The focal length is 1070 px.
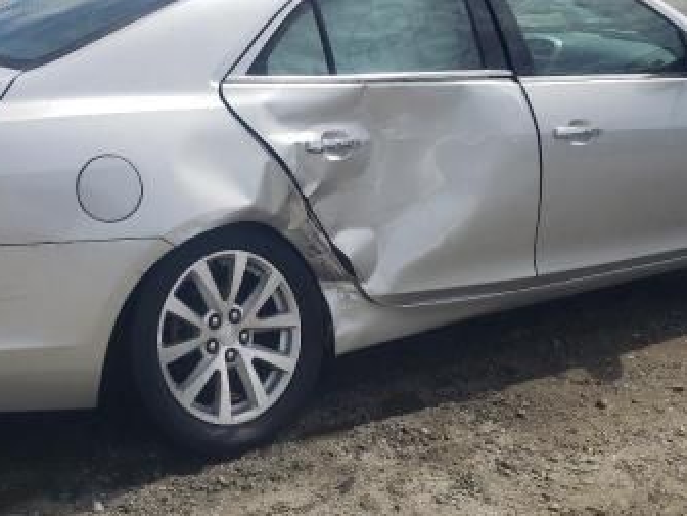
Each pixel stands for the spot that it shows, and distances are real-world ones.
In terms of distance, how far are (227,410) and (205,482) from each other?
0.24m

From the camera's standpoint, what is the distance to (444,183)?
3.75m

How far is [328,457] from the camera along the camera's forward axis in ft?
11.6

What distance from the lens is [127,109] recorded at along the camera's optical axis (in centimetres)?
316

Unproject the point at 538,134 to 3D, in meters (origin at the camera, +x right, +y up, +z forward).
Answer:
(0.71, 0.45, 3.96)

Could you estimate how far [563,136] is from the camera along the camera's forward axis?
402 cm

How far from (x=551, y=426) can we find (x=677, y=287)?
1.72m

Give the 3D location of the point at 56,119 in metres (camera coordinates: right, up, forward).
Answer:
(-0.83, 0.40, 3.04)

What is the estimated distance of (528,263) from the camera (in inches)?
160

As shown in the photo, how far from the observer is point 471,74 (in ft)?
12.7

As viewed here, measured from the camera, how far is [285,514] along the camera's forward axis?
3.20 metres

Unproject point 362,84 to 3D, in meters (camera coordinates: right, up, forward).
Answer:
(0.06, 0.58, 3.57)

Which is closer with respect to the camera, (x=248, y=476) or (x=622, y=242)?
(x=248, y=476)

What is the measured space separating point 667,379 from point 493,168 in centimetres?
109

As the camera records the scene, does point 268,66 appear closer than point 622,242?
Yes

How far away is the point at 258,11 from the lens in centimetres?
349

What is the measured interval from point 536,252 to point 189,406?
1474 mm

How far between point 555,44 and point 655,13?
0.62 meters

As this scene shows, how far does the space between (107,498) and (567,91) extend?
223 centimetres

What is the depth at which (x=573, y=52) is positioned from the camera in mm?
4236

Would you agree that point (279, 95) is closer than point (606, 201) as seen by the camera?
Yes
